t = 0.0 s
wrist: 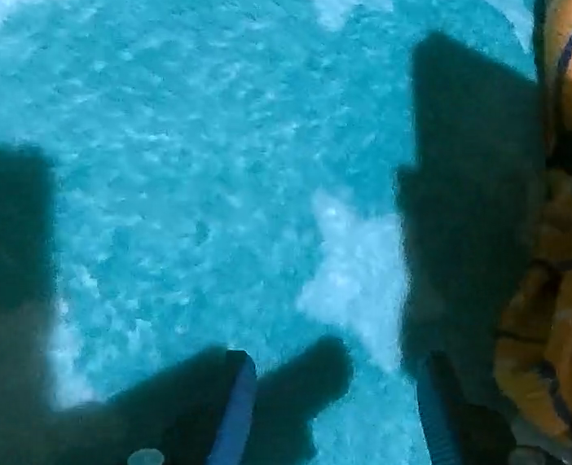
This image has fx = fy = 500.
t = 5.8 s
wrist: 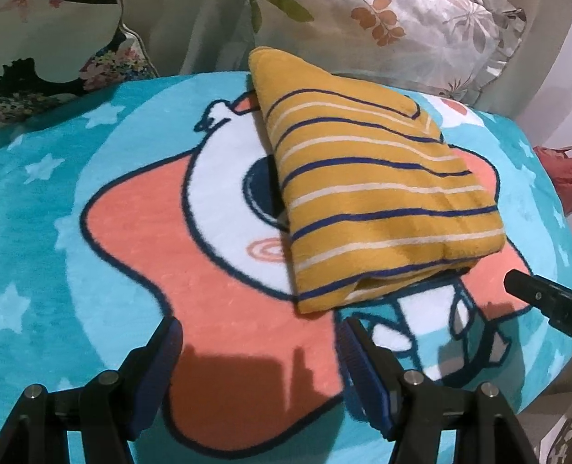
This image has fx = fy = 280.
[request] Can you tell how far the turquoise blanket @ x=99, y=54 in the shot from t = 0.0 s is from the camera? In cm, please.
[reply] Roughly 11.5 centimeters.
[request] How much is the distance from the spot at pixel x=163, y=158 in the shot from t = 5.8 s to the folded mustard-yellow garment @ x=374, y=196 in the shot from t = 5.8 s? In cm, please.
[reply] About 19.2 centimeters.
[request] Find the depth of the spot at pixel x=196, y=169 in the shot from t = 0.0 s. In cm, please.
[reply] Somewhere near 12.4 centimeters.
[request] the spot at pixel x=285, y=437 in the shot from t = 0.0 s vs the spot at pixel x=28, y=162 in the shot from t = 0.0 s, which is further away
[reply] That would be the spot at pixel x=285, y=437 in the shot from t = 0.0 s.
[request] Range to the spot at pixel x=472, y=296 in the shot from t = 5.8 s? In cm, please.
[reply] 24.1 centimeters or so.
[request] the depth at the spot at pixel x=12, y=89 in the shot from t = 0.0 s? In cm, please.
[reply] Its depth is about 10.4 centimeters.
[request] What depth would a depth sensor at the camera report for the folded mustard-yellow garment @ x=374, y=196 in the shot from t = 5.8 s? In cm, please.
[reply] The camera is 18.6 centimeters from the folded mustard-yellow garment @ x=374, y=196 in the shot from t = 5.8 s.
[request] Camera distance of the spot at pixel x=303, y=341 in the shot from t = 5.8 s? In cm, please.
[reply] The camera is 19.5 centimeters from the spot at pixel x=303, y=341 in the shot from t = 5.8 s.
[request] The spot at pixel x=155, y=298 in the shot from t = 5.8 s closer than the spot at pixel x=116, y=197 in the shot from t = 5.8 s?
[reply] Yes
